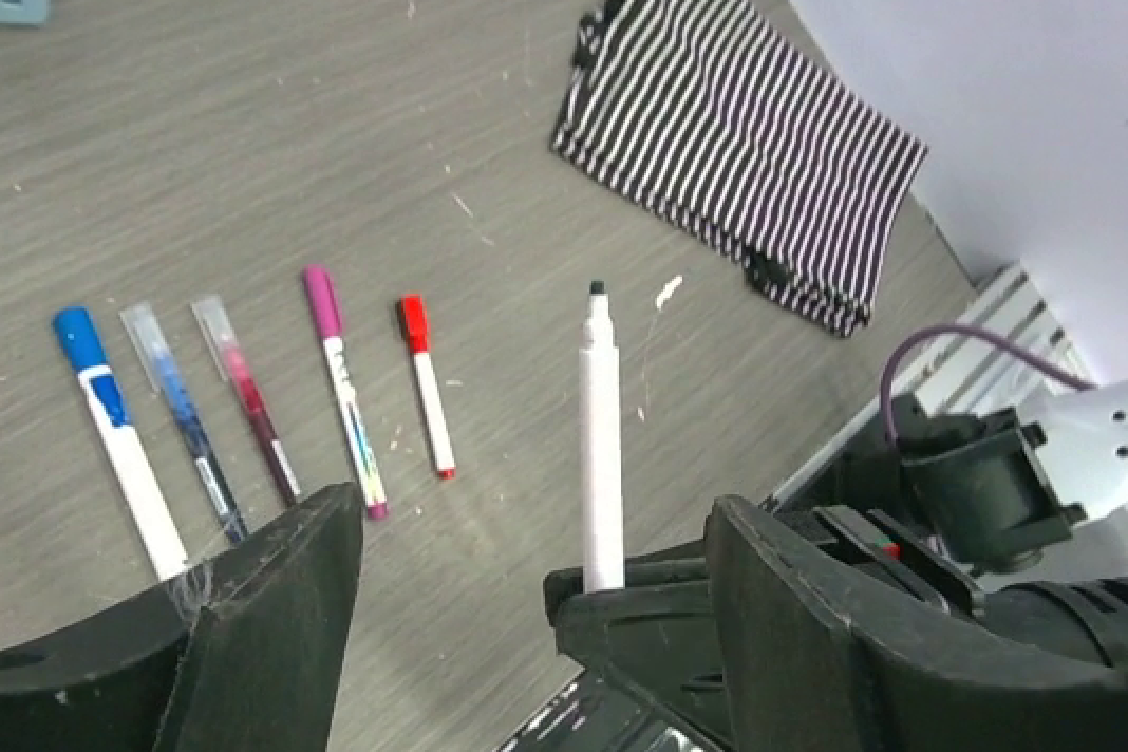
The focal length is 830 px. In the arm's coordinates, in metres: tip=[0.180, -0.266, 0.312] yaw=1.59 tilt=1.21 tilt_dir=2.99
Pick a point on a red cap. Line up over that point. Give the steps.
Red cap: at (412, 305)
Going straight down, the gripper lands at: (280, 593)
Gap right in the picture ≈ 0.055 m
Gap up in the picture ≈ 0.159 m
Picture right, in the arm's axes = (cos(yaw), sin(yaw)) = (cos(1.59), sin(1.59)) = (-0.019, 1.000)
Picture up, in the arm's axes = (-sin(yaw), cos(yaw)) = (-1.000, -0.019)
Move = gap right × picture right + gap up × picture up = 0.055 × (-0.019, 1.000) + 0.159 × (-1.000, -0.019) = (-0.160, 0.052) m
New position = tip + move = (0.180, -0.266) + (-0.160, 0.052) = (0.020, -0.214) m
Length of the move = √((-0.160)² + 0.052²) = 0.168 m
Lined up already (within 0.02 m)? 0.168 ≥ 0.02, so no
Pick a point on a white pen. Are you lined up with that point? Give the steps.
White pen: at (600, 358)
Going straight down, the gripper lands at: (280, 593)
Gap right in the picture ≈ 0.025 m
Gap up in the picture ≈ 0.037 m
Picture right, in the arm's axes = (cos(yaw), sin(yaw)) = (cos(1.59), sin(1.59)) = (-0.019, 1.000)
Picture up, in the arm's axes = (-sin(yaw), cos(yaw)) = (-1.000, -0.019)
Move = gap right × picture right + gap up × picture up = 0.025 × (-0.019, 1.000) + 0.037 × (-1.000, -0.019) = (-0.037, 0.024) m
New position = tip + move = (0.180, -0.266) + (-0.037, 0.024) = (0.143, -0.242) m
Length of the move = √((-0.037)² + 0.024²) = 0.044 m
Lined up (within 0.02 m)? 0.044 ≥ 0.02, so no
